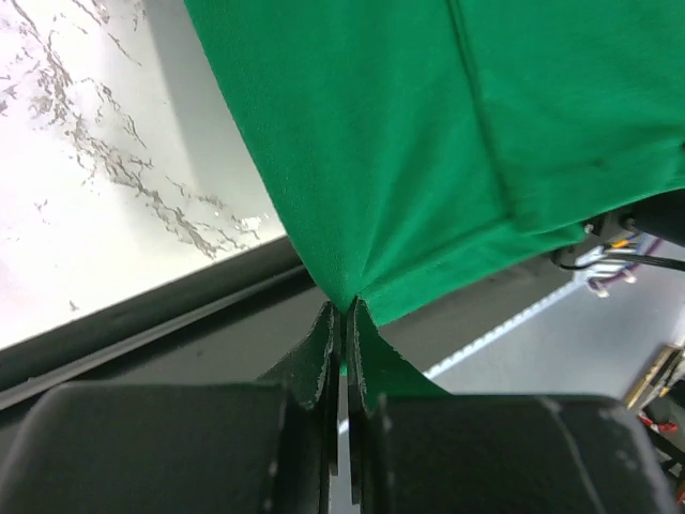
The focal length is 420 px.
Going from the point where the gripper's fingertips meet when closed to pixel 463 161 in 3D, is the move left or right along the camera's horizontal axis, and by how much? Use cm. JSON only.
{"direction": "right", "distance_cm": 4.9}

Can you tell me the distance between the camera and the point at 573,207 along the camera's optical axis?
17.7cm

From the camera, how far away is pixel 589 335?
1.486ft

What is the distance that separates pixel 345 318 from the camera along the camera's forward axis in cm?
12.3

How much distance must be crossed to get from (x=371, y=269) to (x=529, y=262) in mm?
207

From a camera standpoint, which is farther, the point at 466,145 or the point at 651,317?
the point at 651,317

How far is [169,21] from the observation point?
0.437ft

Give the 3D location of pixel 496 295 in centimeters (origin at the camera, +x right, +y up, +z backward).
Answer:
(10.9, -2.7, -31.0)

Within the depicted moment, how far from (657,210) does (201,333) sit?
0.334 meters

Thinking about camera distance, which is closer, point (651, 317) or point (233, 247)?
point (233, 247)

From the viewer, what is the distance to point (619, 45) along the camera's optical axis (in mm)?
162

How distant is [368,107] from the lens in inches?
5.88

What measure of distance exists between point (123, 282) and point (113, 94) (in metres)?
0.070

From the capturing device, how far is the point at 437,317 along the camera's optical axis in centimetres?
28.2

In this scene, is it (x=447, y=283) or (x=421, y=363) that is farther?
(x=421, y=363)

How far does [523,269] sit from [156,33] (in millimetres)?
275

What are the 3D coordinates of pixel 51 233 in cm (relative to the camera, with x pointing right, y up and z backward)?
(-10.2, 0.9, -14.3)

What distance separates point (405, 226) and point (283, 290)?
0.081 metres

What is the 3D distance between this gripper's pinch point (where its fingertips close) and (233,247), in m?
0.063

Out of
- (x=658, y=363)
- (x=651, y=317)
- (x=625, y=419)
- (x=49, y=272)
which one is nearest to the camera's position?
(x=625, y=419)

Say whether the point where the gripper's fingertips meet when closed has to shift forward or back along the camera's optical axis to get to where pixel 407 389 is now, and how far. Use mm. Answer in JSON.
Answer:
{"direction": "back", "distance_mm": 74}

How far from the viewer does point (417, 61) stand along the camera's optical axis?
0.160 metres

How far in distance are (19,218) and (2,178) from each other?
14 millimetres

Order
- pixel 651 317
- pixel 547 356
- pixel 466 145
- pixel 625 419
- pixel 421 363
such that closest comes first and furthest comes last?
1. pixel 625 419
2. pixel 466 145
3. pixel 421 363
4. pixel 547 356
5. pixel 651 317

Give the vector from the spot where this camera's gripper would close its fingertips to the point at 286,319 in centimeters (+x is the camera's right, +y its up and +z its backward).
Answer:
(-3.0, -1.2, -6.5)

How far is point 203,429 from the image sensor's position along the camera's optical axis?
0.032 m

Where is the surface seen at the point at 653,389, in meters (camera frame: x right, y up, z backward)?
(0.510, -0.218, -0.694)
